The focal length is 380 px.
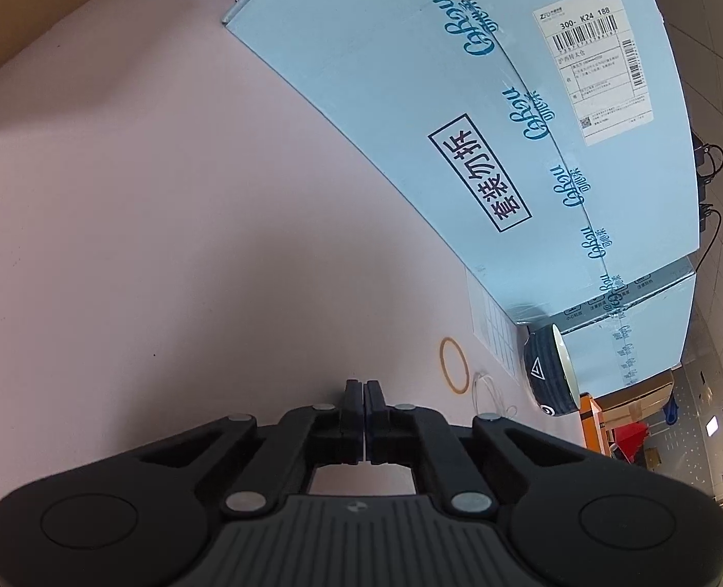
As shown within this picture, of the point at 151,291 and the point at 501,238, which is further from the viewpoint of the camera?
the point at 501,238

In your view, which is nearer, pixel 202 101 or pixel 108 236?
pixel 108 236

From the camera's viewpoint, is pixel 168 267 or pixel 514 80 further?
pixel 514 80

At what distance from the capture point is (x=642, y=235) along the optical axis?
0.339m

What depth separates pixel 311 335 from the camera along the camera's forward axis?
0.168 m

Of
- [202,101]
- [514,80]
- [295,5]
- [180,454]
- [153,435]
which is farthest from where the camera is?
[514,80]

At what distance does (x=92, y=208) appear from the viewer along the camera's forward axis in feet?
0.338

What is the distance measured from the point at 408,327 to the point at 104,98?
8.21 inches

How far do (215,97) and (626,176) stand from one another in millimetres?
343

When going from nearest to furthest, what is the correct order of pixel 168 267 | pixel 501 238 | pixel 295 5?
pixel 168 267, pixel 295 5, pixel 501 238

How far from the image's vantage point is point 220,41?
198 millimetres

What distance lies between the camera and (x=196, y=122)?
158 millimetres

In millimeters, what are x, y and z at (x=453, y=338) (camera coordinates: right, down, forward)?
(71, 35, 290)

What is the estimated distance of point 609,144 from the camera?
0.870 ft

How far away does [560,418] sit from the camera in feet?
1.717

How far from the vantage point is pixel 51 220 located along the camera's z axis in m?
0.089

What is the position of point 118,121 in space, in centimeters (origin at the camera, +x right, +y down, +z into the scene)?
(-9.7, -6.9, 12.0)

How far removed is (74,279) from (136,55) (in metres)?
0.124

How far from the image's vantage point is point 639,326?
19.52 inches

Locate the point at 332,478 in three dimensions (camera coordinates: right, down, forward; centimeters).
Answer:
(-1.1, 7.3, 13.9)

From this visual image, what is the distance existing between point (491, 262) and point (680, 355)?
0.662 m

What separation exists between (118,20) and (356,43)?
0.156 metres

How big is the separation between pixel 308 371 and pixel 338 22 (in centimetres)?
22.1
